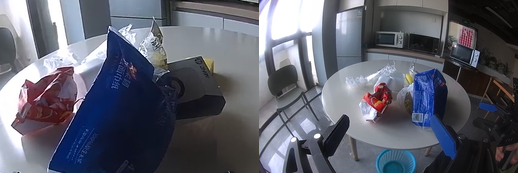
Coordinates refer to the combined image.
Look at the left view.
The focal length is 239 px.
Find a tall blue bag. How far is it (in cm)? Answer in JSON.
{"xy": [121, 116], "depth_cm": 19.5}
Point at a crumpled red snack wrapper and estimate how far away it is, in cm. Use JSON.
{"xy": [48, 100], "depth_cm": 29.8}
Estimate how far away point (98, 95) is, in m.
0.187
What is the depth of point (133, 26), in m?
1.652
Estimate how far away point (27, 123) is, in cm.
29.9
